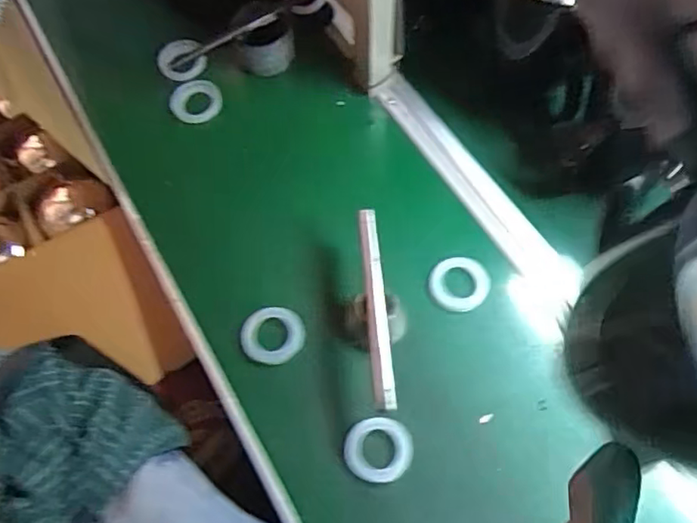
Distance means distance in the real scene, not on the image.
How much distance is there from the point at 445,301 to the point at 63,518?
393 millimetres

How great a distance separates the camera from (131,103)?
77.0 centimetres

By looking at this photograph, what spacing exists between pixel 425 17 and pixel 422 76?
7.9 centimetres

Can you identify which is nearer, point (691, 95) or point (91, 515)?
point (691, 95)

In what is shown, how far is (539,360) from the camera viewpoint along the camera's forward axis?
1.934ft

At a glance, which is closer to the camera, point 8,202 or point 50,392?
point 50,392

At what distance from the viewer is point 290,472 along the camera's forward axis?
0.56 metres

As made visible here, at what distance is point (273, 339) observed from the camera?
1.976ft

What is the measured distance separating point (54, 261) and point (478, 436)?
21.68 inches

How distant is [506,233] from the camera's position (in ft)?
2.15

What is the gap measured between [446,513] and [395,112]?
458 mm

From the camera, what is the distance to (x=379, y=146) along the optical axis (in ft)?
2.36

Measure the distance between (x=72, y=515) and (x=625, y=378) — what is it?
408mm

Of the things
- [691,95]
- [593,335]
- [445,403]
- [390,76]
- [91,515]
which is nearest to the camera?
[691,95]

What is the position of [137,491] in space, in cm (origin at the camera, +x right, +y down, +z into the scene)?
(-17.2, 18.8, 47.9)

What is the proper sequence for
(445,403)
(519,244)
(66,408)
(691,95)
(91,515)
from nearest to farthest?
1. (691,95)
2. (91,515)
3. (66,408)
4. (445,403)
5. (519,244)

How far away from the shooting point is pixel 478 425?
1.861ft

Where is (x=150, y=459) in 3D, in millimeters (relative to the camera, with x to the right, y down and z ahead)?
(-172, 172, 508)

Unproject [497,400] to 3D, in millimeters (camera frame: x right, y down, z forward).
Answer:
(146, 137, 578)

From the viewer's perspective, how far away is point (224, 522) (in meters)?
0.47

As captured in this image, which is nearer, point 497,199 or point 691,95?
point 691,95

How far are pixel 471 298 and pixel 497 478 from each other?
0.581 feet

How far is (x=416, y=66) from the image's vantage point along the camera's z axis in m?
0.81
